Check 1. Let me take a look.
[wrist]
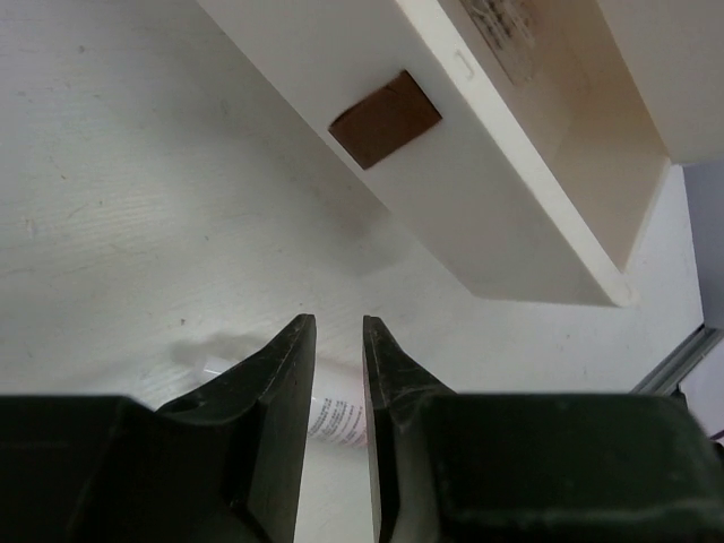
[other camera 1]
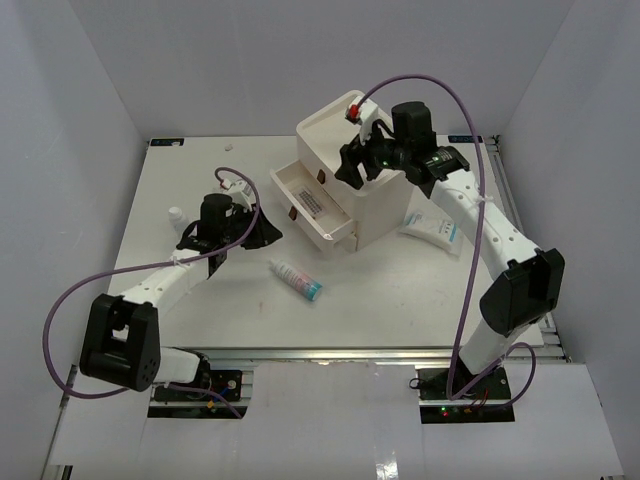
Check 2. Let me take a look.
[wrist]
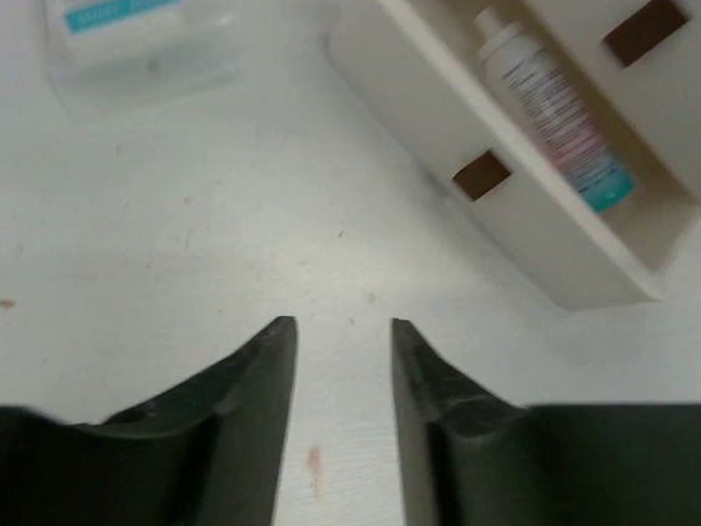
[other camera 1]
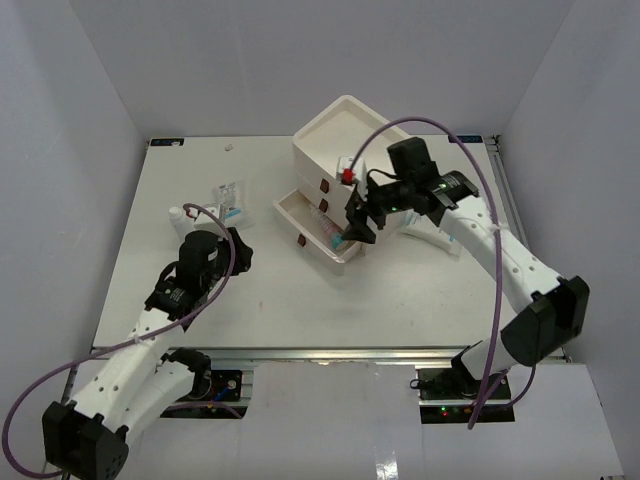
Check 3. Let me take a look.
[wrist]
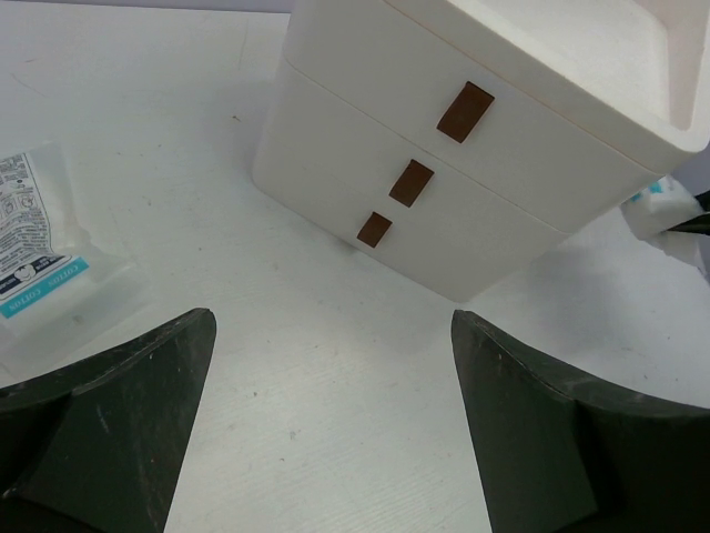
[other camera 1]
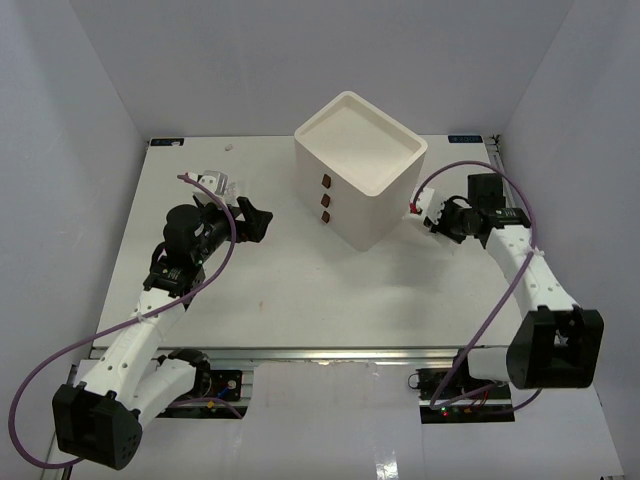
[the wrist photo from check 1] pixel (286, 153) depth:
10 inches.
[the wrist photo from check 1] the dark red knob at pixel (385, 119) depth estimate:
6 inches.
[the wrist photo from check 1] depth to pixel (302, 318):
6 inches.
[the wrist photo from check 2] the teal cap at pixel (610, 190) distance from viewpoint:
13 inches.
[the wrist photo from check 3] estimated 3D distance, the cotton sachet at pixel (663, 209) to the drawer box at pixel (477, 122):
9 inches.
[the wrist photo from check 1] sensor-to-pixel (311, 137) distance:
11 inches.
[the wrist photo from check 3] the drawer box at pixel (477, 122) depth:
11 inches.
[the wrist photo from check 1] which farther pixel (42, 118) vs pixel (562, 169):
Pixel (562, 169).
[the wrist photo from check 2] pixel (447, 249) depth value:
13 inches.
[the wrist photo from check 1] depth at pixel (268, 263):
10 inches.
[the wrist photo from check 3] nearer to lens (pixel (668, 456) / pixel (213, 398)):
Pixel (668, 456).
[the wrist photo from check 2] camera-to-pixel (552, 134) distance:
13 inches.
